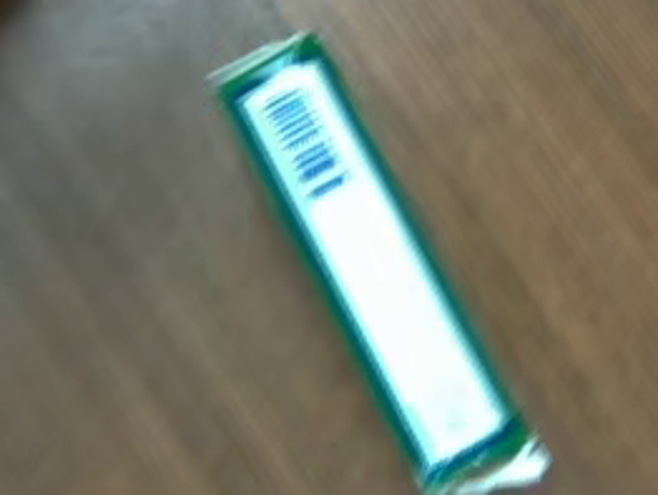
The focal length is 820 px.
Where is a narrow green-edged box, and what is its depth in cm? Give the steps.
Location: (468, 440)
Edge pixels: (267, 46), (492, 489)
Size in pixels = √((492 − 267)² + (489 − 46)²) = 497 px
Physical size ≈ 10.0 cm
Depth = focal length × physical size ÷ size in pixels = 820 × 10.0 ÷ 497 = 16.5 cm
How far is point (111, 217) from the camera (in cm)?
19.6
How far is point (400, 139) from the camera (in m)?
0.201
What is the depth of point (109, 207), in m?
0.196
